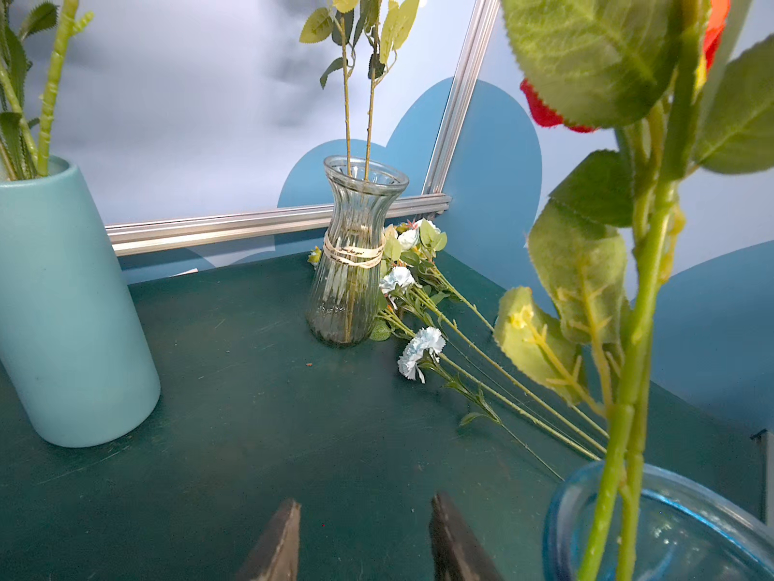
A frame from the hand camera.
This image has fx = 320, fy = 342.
1. How far past the fingertips, in the pointing direction, is the green stem at (11, 170)?
6.1in
2. Please report the distance between the fingertips and the vase at (24, 233).
9.3in
3. sideways move needed to align with the green stem at (11, 170)?
left by 8.7in
